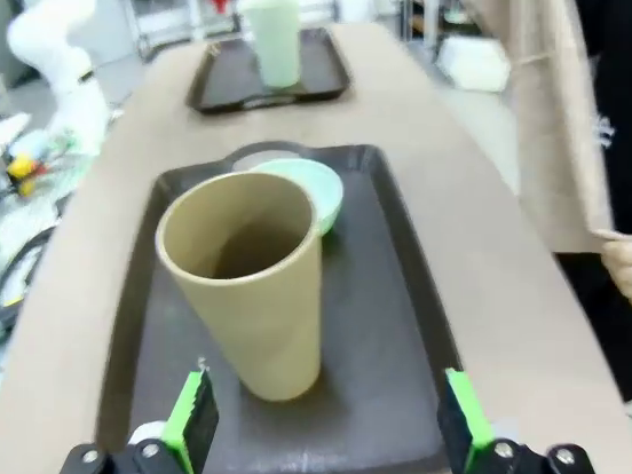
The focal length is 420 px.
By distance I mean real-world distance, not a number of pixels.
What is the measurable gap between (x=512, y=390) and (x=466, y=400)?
0.23 m

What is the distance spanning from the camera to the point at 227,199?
25.4 centimetres

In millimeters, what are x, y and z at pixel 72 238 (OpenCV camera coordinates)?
(-313, -2, 473)

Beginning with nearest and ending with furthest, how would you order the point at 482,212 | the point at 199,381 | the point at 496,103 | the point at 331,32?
the point at 199,381 → the point at 482,212 → the point at 331,32 → the point at 496,103

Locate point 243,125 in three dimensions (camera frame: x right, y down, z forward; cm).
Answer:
(-11.3, -17.5, 62.8)

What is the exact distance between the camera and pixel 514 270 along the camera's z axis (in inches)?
15.04

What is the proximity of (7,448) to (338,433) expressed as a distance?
1.018 ft

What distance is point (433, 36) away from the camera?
2801 mm

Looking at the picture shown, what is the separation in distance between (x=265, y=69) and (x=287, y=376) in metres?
0.58

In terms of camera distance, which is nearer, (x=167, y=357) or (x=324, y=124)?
(x=167, y=357)

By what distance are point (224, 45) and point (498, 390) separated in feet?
3.06

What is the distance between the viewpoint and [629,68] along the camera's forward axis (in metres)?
0.33

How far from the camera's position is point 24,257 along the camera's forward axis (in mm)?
669

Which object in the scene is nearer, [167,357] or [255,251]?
[255,251]

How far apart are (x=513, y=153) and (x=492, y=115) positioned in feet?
1.39

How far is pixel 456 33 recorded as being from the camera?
2579 mm

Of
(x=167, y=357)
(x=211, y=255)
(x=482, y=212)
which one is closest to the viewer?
(x=211, y=255)

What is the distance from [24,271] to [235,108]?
1.620ft

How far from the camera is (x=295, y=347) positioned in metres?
0.25

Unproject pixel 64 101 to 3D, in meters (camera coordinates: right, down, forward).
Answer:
(-0.598, -0.332, 0.831)

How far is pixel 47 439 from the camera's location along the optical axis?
283 mm

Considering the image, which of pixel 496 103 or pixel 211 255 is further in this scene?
pixel 496 103

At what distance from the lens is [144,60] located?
362.9 cm
